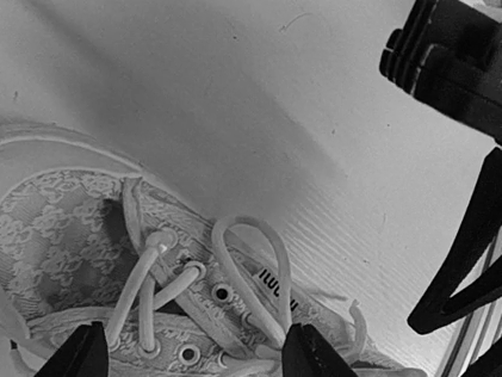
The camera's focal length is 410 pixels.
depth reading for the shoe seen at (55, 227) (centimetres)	14.8
